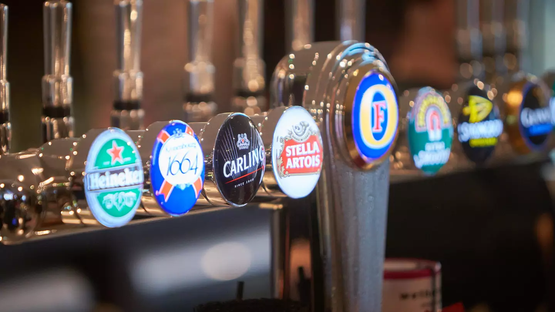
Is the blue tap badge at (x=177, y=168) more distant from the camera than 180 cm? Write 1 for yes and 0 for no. 0
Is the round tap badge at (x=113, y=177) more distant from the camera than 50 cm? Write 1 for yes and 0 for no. 1
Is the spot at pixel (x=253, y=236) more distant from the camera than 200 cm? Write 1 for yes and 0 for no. 0
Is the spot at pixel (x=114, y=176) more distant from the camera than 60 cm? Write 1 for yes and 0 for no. 1
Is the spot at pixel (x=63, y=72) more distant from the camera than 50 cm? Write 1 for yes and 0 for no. 1
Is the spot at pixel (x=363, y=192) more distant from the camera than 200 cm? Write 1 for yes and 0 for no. 0
